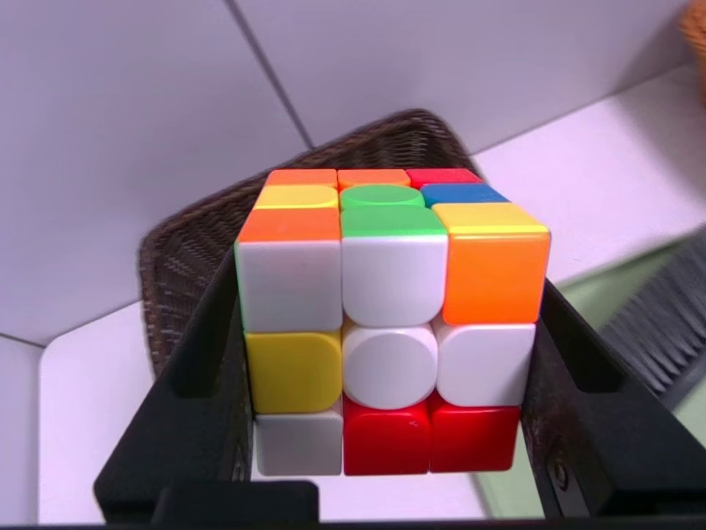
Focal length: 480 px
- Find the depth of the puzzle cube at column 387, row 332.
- 9.7 cm
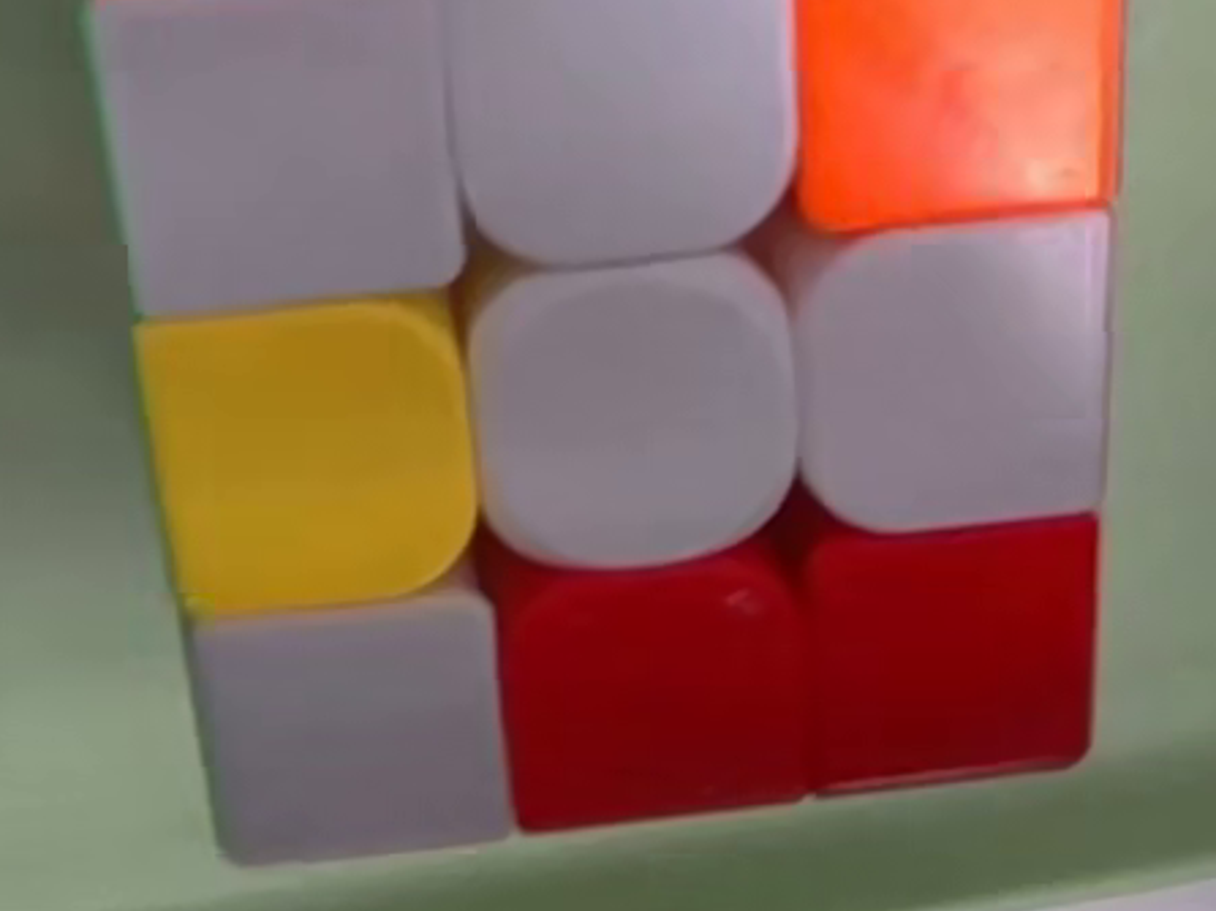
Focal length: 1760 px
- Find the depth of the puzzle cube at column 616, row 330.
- 9.6 cm
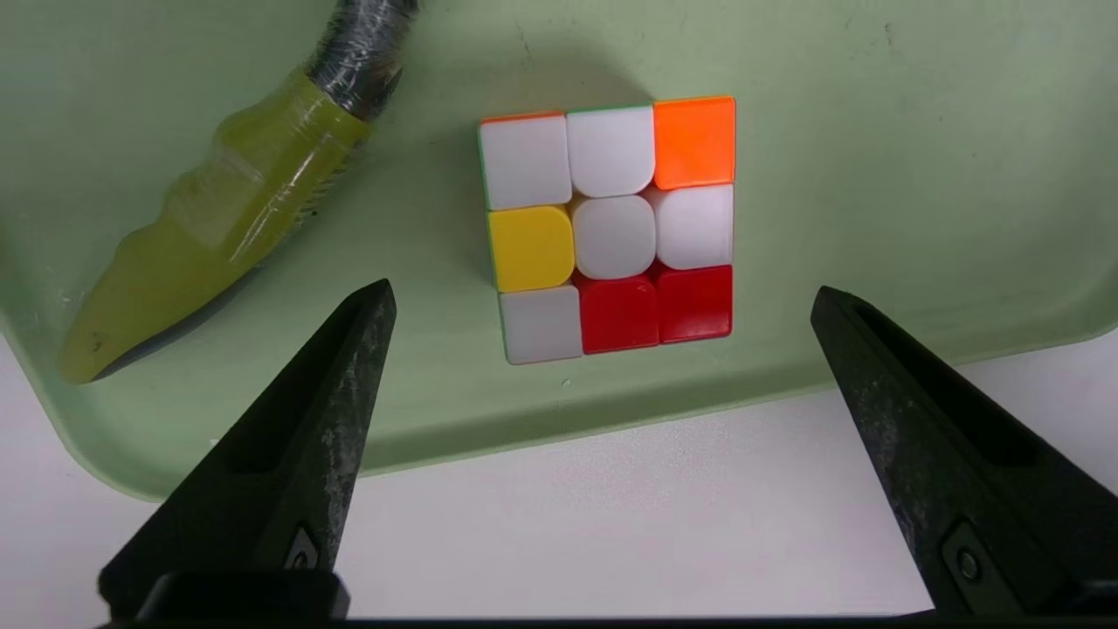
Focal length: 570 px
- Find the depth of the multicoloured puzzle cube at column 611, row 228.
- 12.3 cm
